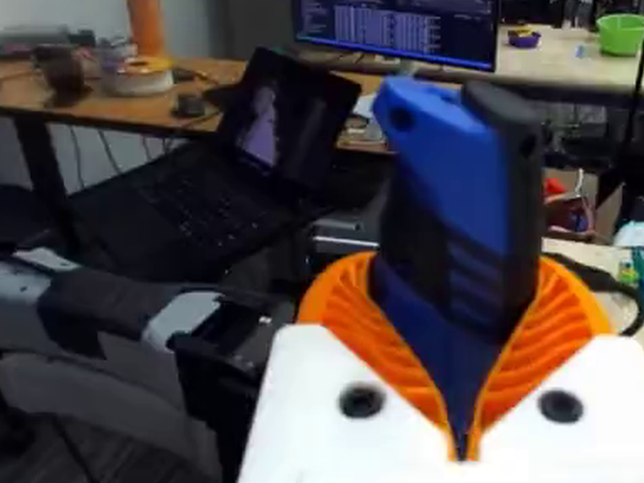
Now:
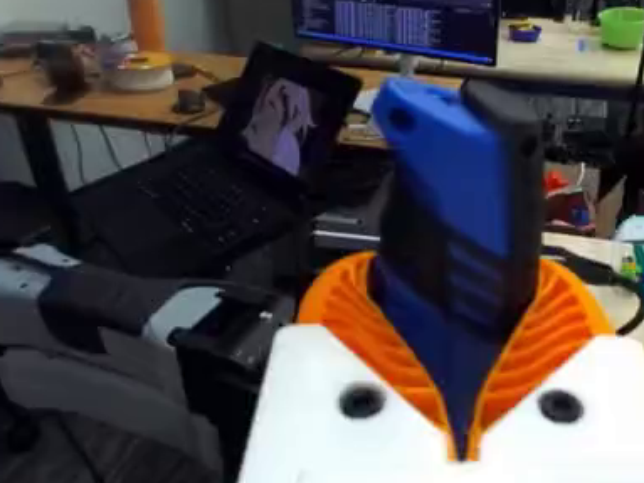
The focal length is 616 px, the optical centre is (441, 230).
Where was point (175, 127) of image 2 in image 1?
[175, 130]
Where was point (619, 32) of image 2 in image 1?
[618, 39]
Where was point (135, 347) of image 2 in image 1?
[134, 351]
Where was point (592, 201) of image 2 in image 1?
[591, 207]
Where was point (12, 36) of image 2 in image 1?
[11, 39]
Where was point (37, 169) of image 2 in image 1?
[36, 172]
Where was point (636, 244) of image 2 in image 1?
[634, 251]
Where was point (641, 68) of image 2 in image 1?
[639, 74]
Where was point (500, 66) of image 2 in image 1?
[498, 72]
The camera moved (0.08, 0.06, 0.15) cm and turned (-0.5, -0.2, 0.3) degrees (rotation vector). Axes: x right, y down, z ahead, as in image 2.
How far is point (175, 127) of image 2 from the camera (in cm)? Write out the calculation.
Match in image 1: (175, 130)
Lens distortion: small
Corrected for the turn = (175, 130) rotated by (0.5, 0.2, -0.3) degrees = (177, 126)
Parallax in x = 177 − 175 = 2 px, too small to triangulate
Depth by eye ≈ 157.4 cm
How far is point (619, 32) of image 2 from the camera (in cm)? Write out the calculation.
Match in image 1: (618, 39)
Lens distortion: small
Corrected for the turn = (618, 39) rotated by (0.5, 0.2, -0.3) degrees = (620, 32)
Parallax in x = 620 − 619 = 1 px, too small to triangulate
Depth by eye ≈ 254.0 cm
